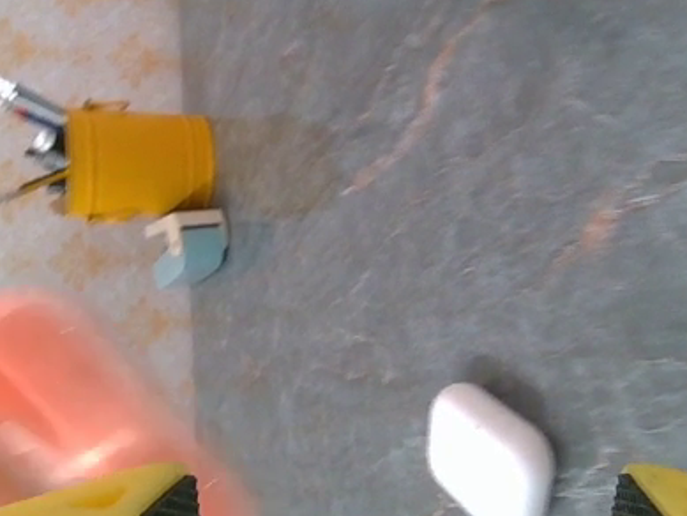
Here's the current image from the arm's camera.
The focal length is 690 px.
(1) Depth estimate for pixel (334, 463), please.
Solution: 41.0 cm
(2) Depth estimate for pixel (369, 158), please.
Solution: 35.2 cm
(3) Depth estimate for pixel (431, 16), please.
Solution: 29.6 cm
(4) Depth estimate for pixel (567, 223), please.
Solution: 22.8 cm
(5) Depth estimate for pixel (50, 288), please.
Solution: 72.3 cm
(6) Depth estimate for pixel (299, 506), please.
Solution: 46.3 cm
(7) Distance of pixel (627, 264) from the lens?
Solution: 20.6 cm
(8) Between pixel (334, 463) and pixel (431, 16), how far is it?
Solution: 25.6 cm
